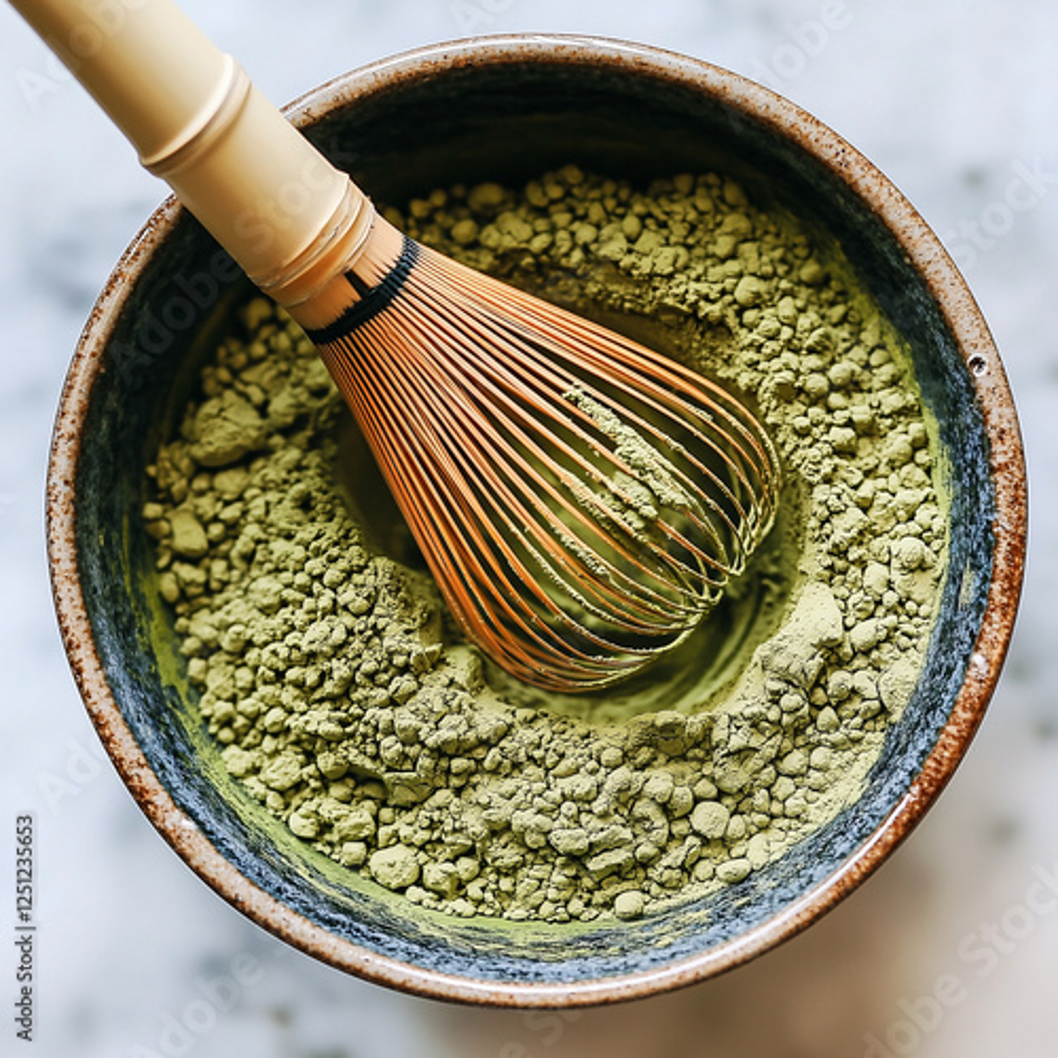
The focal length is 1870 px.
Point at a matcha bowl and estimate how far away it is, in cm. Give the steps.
Pixel: (515, 147)
Endpoints: (202, 874), (845, 147)
Span in the image = √((845 − 202)² + (874 − 147)²) = 971 px
Actual span ≈ 13.0 cm
Depth = focal length × actual span / span in the image = 1870 × 13.0 / 971 = 25.0 cm
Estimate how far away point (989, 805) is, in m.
0.278
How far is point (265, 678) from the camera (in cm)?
26.0
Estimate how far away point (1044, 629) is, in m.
0.280
